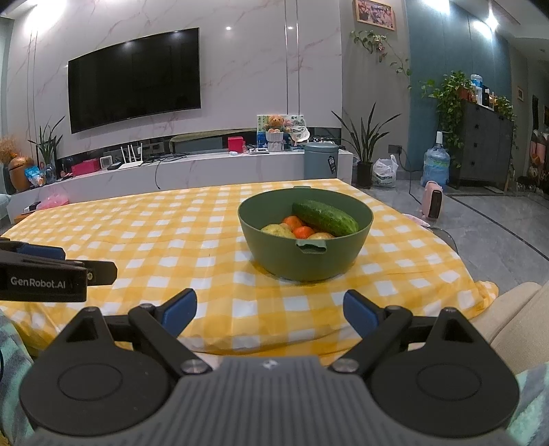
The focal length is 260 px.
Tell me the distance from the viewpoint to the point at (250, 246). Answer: approx. 35.7 centimeters
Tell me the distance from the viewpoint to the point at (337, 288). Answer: approx. 32.8 centimeters
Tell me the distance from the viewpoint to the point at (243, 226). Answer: approx. 34.2 centimeters
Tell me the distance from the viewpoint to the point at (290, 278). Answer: approx. 33.7 centimeters
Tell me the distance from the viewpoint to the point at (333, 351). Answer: approx. 27.4 centimeters
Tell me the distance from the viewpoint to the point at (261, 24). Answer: approx. 161.5 centimeters
